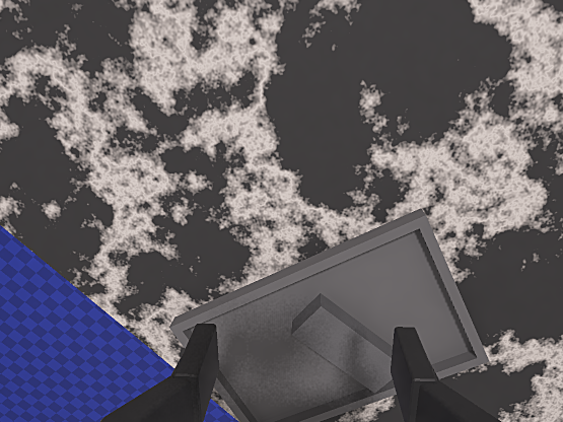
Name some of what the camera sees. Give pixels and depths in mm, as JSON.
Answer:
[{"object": "tray", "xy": [362, 285], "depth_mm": 249}, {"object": "block", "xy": [344, 342], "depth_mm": 248}]

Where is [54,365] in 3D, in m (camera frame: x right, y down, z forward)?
(-0.663, 0.452, 1.217)

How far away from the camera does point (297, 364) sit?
27.5 centimetres

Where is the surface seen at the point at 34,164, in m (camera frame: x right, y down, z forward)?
(-0.140, -0.026, 0.237)

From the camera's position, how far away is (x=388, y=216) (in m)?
0.23

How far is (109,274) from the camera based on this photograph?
0.857 ft

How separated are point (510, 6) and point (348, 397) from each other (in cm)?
25.1

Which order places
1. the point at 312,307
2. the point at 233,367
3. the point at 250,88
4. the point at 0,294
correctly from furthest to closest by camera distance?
1. the point at 0,294
2. the point at 233,367
3. the point at 312,307
4. the point at 250,88

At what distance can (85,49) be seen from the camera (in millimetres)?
212

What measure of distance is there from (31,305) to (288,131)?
1188 mm

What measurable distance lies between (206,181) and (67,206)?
0.280ft

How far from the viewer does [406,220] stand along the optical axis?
0.23 meters

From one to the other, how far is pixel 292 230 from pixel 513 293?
143 millimetres

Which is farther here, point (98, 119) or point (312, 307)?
point (312, 307)

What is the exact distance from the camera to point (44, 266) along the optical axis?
43.03 inches

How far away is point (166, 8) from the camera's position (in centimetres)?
20.3

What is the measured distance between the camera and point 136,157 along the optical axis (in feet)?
0.76

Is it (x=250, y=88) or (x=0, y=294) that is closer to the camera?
(x=250, y=88)
